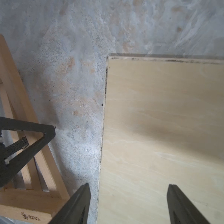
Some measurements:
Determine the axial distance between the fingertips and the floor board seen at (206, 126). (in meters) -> About 0.049 meters along the axis.
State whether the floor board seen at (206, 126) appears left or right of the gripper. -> I'm going with right.
